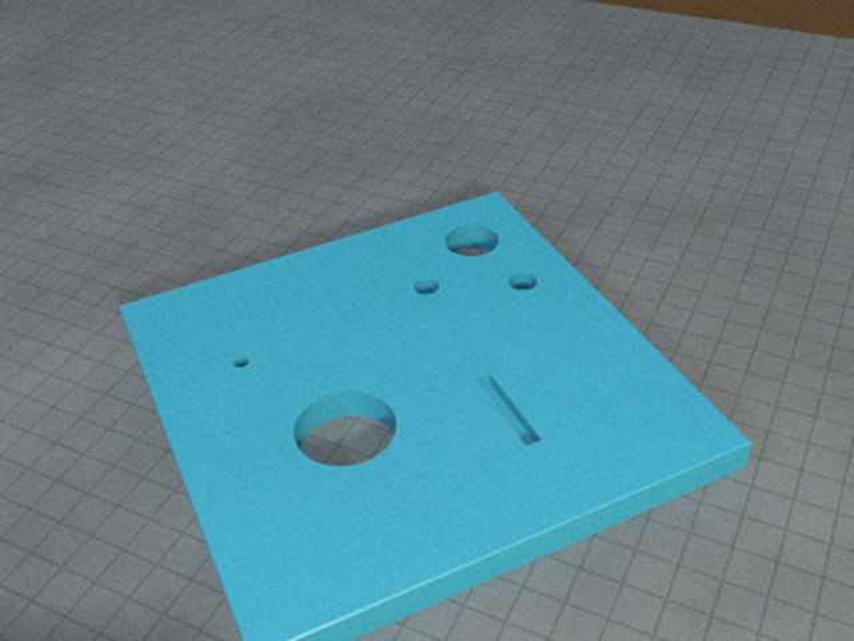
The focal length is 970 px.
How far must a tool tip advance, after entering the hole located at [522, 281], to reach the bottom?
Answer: 0.7 centimetres
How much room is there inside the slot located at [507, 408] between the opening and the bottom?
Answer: 0.4 centimetres
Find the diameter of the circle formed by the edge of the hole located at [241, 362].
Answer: 0.5 centimetres
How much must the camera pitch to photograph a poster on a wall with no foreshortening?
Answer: 40°
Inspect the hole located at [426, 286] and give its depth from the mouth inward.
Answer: 0.6 centimetres
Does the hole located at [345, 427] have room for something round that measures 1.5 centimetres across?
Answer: yes
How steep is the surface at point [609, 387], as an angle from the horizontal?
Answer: 0°
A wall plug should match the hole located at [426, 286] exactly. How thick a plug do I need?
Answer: 0.9 centimetres
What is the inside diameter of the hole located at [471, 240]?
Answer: 1.9 centimetres
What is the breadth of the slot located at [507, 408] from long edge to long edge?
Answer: 0.5 centimetres
